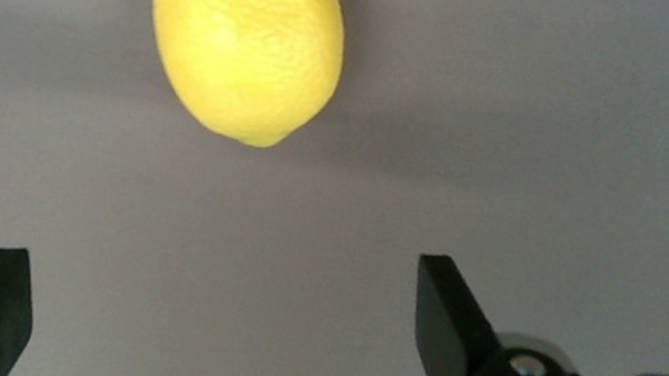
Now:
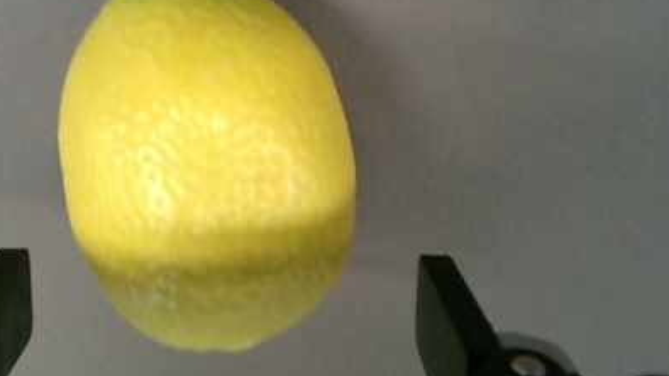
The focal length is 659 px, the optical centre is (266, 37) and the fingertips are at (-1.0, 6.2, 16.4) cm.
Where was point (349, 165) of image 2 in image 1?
[339, 21]
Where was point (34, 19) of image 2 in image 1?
out of view
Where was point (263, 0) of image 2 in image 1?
out of view
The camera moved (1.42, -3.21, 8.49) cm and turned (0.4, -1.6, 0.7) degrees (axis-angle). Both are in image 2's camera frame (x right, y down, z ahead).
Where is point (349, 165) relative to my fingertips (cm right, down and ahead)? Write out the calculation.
Match in image 1: (339, 21)
Lens distortion: small
Without the rotation = (339, 21) rotated by (-0.4, 1.6, -0.7) degrees = (358, 25)
Shift in y = 25 - 165 = -140 px
Pixels from centre = 25 - 37 = -12 px
Depth = (focal length * move down - pixels from centre * move ahead) / shift = (659 * (-3.21) - (-12) * 8.49) / (-140) = (-2115.39 - (-101.88)) / (-140) = -2013.51 / (-140) = 14.4 cm
Right of the camera = (x - centre x) * depth / focal length = (349 - 266) * 14.4 / 659 = 1.8 cm
Down from the camera = (y - centre y) * depth / focal length = (165 - 37) * 14.4 / 659 = 2.8 cm
Offset = (right, down, depth) - fingertips = (1.8, 2.8, 14.4) - (-1.0, 6.2, 16.4) = (2.8, -3.4, -2.0) cm
Between the fingers? no
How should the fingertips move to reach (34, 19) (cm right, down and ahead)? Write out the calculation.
Match in image 1: out of view, so can't triangulate
Depth ~ 17.7 cm
Right of the camera = (x - centre x) * depth / focal length = (34 - 266) * 17.7 / 659 = -6.2 cm
Down from the camera = (y - centre y) * depth / focal length = (19 - 37) * 17.7 / 659 = -0.5 cm
Offset = (right, down, depth) - fingertips = (-6.2, -0.5, 17.7) - (-1.0, 6.2, 16.4) = (-5.2, -6.7, 1.3) cm
Between the fingers? no
